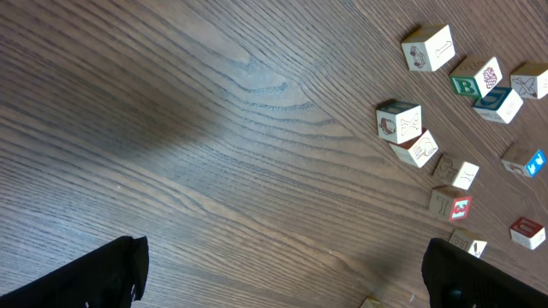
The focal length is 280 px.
[request] Left/right offset of the pale cube at column 476, row 75 with respect to the end effector?
[reply] From here, 20.6 cm to the right.
[request] How much does the wrist need to advance for the fingertips to be even with the pale cube at column 476, row 75?
[reply] That'd be 21.9 cm.
[request] image from the wrist: is it up or down to get on the pale cube at column 476, row 75
[reply] In the picture, up.
